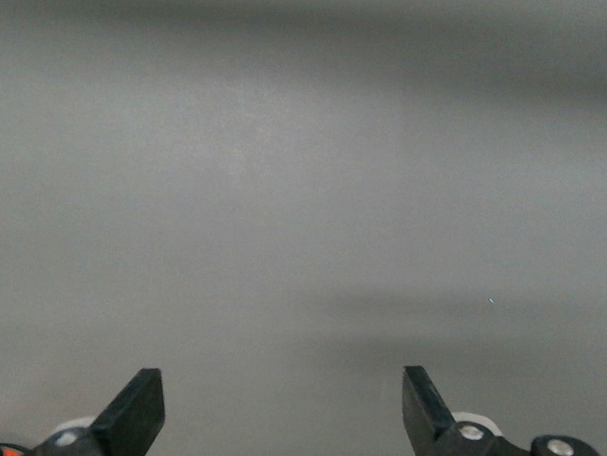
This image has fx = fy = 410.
[request] So how far away from us is the point at (392, 218) in this picture? Tell me briefly.
[reply] Around 54.2 centimetres.
[request] Please tell me the depth of the point at (148, 320) as seen from the camera. Tell me briefly.
[reply] 56.3 centimetres, roughly.
[request] how far is the point at (170, 436) from the point at (149, 357) in real life
Tell me briefly.
[reply] Roughly 12.0 centimetres.
